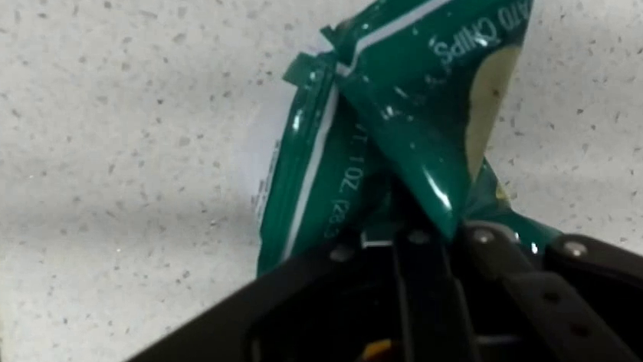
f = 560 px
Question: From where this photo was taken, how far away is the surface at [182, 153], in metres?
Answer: It's roughly 0.203 m from the lens.

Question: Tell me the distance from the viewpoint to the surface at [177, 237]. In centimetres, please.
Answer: Looks like 21.7 cm.

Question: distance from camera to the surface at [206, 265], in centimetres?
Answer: Approximately 22.4 cm.

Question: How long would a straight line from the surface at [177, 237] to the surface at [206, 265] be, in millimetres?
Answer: Best guess: 17 mm.

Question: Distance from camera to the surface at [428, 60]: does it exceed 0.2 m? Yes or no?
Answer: no

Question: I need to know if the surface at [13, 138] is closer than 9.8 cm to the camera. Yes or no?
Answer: no

